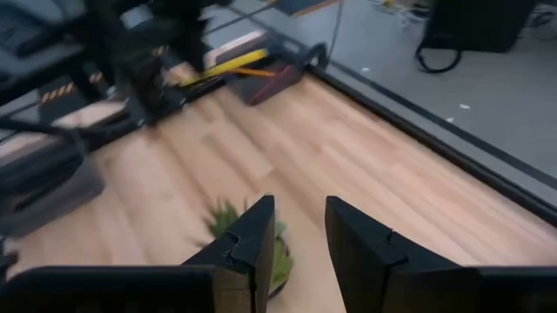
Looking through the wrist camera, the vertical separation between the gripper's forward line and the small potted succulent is 6.0 inches down.
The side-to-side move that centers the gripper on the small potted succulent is 3.2 inches to the left.
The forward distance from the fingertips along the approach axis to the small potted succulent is 9.3 inches.
